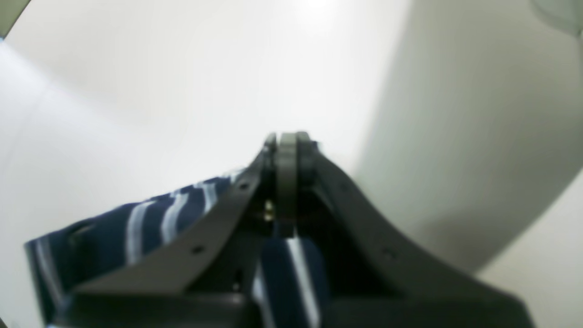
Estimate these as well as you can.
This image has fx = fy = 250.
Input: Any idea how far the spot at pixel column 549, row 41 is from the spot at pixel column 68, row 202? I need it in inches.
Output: 19.7 inches
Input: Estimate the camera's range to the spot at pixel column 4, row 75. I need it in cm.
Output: 35.6 centimeters
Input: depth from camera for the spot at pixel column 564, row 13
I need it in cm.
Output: 22.0 centimeters
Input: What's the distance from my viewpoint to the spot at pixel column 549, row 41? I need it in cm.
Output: 21.7 centimeters
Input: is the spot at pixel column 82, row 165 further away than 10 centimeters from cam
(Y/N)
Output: Y
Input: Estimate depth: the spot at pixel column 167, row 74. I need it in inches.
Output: 11.5 inches
